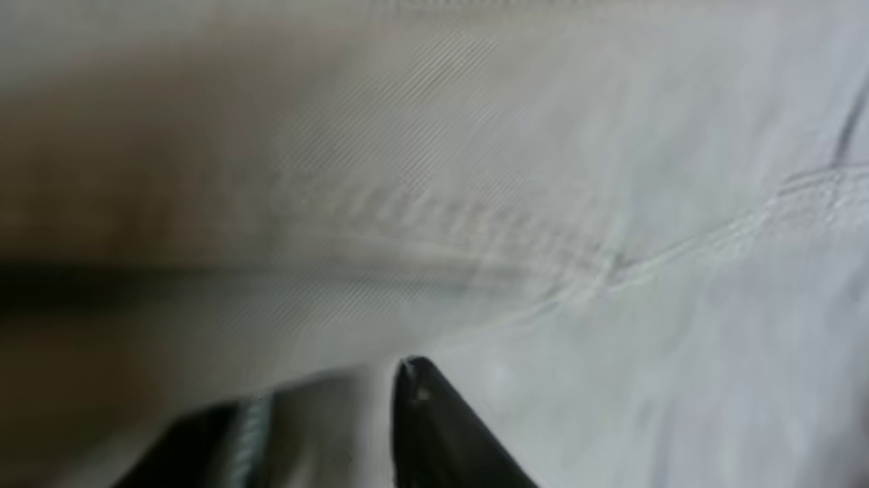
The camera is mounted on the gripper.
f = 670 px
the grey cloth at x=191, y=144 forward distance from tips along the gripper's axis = 61 mm.
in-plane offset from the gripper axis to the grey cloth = 31 mm left, then 8 mm up.
